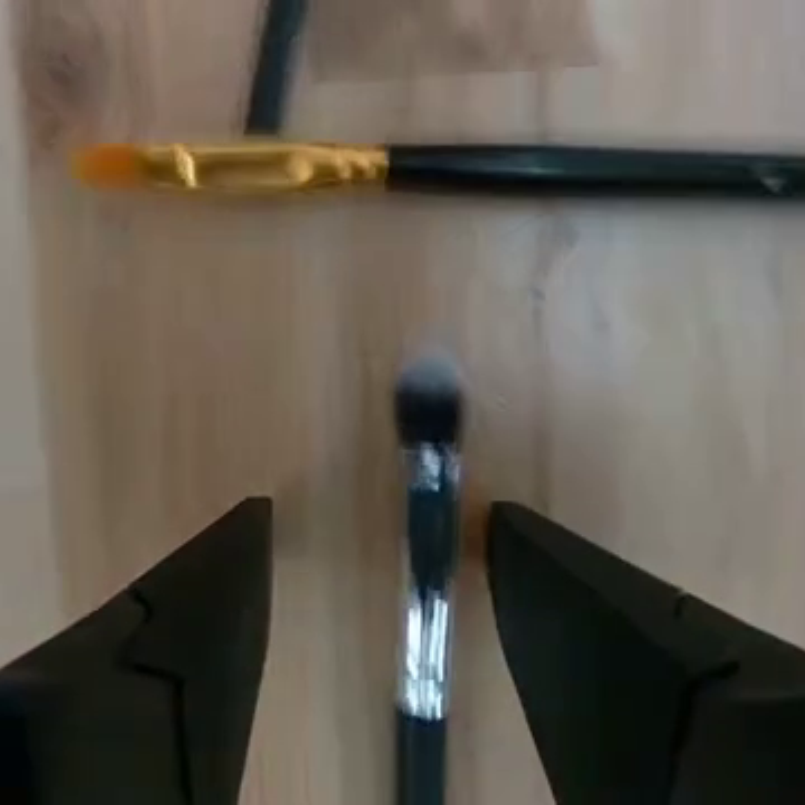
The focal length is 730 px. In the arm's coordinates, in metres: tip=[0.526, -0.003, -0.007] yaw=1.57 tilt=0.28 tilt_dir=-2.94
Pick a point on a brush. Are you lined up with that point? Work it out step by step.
Brush: at (430, 387)
Where the gripper would land: (383, 528)
Offset right in the picture ≈ 0.007 m
Offset up in the picture ≈ 0.022 m
Picture right, in the arm's axes = (cos(yaw), sin(yaw)) = (cos(1.57), sin(1.57)) = (0.001, 1.000)
Picture up, in the arm's axes = (-sin(yaw), cos(yaw)) = (-1.000, 0.001)
Move = offset right × picture right + offset up × picture up = 0.007 × (0.001, 1.000) + 0.022 × (-1.000, 0.001) = (-0.022, 0.007) m
Target = tip + move = (0.526, -0.003) + (-0.022, 0.007) = (0.504, 0.004) m
Distance to move = √((-0.022)² + 0.007²) = 0.023 m
Lined up (within 0.02 m)? 0.023 ≥ 0.02, so no
